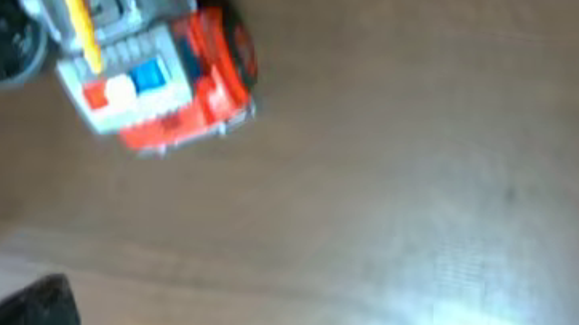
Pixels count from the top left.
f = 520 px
If a marble started at the truck and rolled straight toward the right edge of the photo, would it cross the photo's centre line?
Answer: yes
To keep clear of the truck, which way should the gripper head, left or right, from the camera's view?
Answer: right
